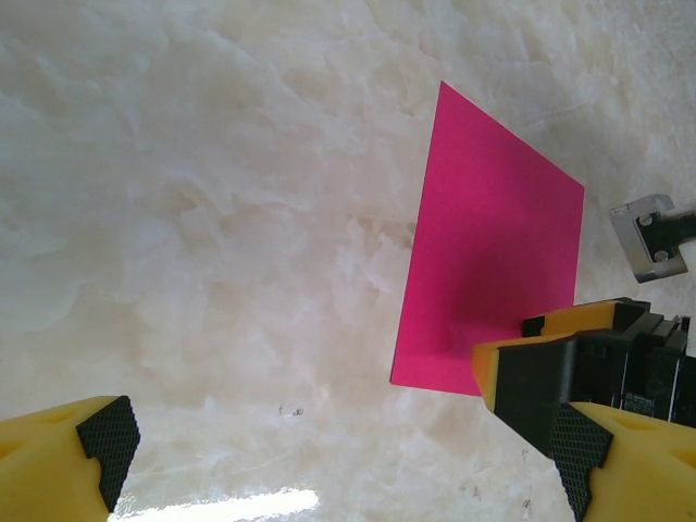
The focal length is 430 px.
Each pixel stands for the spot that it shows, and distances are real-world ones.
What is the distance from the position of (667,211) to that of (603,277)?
212 mm

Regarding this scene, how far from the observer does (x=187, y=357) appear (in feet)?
0.576

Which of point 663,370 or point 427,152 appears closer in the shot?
point 663,370

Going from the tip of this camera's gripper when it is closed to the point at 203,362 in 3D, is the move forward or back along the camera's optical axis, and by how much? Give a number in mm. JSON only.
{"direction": "forward", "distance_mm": 85}

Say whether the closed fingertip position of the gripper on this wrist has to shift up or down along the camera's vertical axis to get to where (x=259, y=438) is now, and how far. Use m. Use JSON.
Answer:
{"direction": "down", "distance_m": 0.044}

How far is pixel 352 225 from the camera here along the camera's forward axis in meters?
0.226

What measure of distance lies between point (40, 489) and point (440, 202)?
0.240 m

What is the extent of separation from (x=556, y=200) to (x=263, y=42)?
0.863 ft

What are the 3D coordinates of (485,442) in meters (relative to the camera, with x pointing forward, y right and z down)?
(0.284, 0.097, 0.118)

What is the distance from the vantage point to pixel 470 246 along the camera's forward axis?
0.282 m

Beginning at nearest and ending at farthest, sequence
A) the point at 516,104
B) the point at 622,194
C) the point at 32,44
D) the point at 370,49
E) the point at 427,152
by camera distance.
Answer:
the point at 32,44 < the point at 370,49 < the point at 427,152 < the point at 516,104 < the point at 622,194

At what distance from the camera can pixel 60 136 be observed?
152 millimetres

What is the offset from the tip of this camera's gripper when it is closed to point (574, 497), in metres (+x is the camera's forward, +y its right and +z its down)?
(-0.007, 0.047, 0.014)

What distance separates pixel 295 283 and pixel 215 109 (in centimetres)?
8.6

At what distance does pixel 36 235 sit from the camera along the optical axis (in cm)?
14.7

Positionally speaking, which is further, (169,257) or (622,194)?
(622,194)

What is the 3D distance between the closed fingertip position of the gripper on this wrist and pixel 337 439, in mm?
134

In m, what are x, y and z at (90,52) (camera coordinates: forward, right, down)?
(0.159, -0.094, -0.079)

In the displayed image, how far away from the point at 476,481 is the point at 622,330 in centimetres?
13.4

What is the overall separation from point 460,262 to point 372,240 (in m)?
0.074

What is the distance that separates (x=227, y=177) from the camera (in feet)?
0.616

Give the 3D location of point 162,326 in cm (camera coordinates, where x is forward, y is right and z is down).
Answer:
(17.0, -7.1, 2.5)

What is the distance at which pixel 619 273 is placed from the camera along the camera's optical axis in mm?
410

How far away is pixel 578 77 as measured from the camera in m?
0.375

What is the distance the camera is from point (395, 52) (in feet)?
0.815

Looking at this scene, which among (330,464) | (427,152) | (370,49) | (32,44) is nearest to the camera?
(32,44)

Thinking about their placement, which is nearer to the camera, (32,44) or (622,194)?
(32,44)
